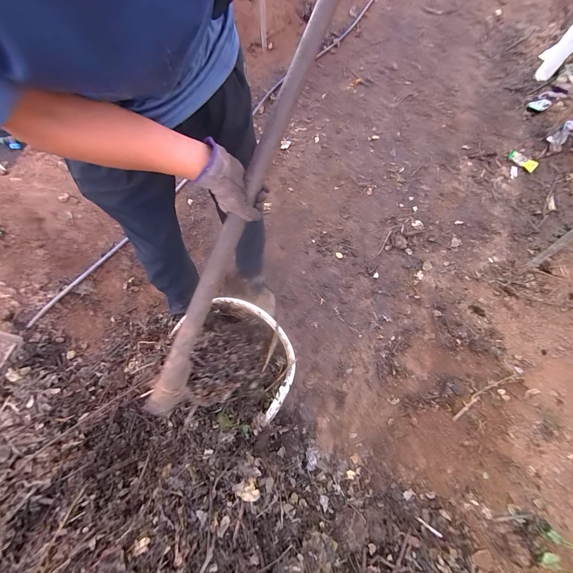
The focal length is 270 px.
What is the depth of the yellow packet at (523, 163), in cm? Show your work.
Edges: (508, 154), (536, 168)
Real size ≈ 14.9 cm
Apparent size = √((536 - 508)² + (168 - 154)²) = 31 px
Depth = focal length × real size / apparent size = 270 × 14.9 / 31 = 129.8 cm
